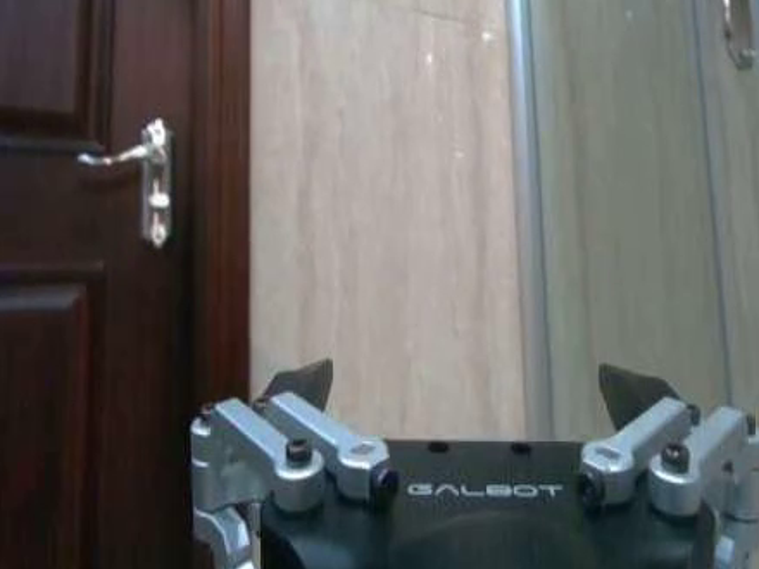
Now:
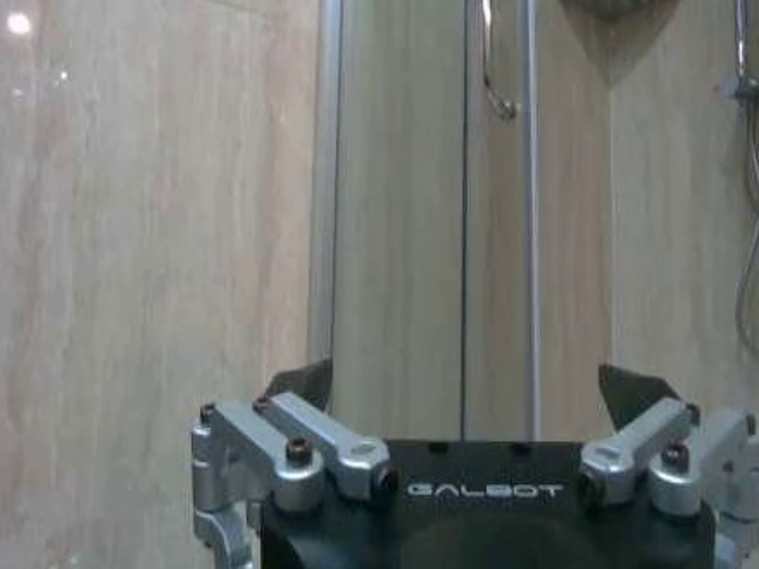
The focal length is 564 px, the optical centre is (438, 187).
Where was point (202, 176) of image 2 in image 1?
[427, 169]
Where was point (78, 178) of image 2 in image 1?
[336, 178]
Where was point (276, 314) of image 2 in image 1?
[494, 291]
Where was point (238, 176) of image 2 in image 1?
[455, 167]
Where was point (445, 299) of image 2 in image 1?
[693, 243]
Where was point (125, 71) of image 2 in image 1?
[363, 82]
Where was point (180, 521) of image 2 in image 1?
hidden
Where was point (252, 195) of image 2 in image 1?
[467, 184]
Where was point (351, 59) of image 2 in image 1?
[537, 52]
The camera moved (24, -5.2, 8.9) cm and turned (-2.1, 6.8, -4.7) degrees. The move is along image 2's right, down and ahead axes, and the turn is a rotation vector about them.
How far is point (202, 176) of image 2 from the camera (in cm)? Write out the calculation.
In image 1: (427, 169)
Lens distortion: small
Without the rotation = (427, 169) rotated by (2.1, -6.8, 4.7) degrees = (362, 144)
Shift in x = 362 - 202 = 160 px
Pixels from centre = 362 - 438 = -76 px
Depth = (focal length * move right - pixels from centre * move ahead) / shift = (564 * 24 - (-76) * 8.9) / 160 = (13536 - (-676.4)) / 160 = 14212.4 / 160 = 88.8 cm
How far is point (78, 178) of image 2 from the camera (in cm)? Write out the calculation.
In image 1: (336, 178)
Lens distortion: small
Without the rotation = (336, 178) rotated by (2.1, -6.8, 4.7) degrees = (267, 145)
Shift in x = 267 - 78 = 189 px
Pixels from centre = 267 - 438 = -171 px
Depth = (focal length * move right - pixels from centre * move ahead) / shift = (564 * 24 - (-171) * 8.9) / 189 = (13536 - (-1521.9)) / 189 = 15057.9 / 189 = 79.7 cm
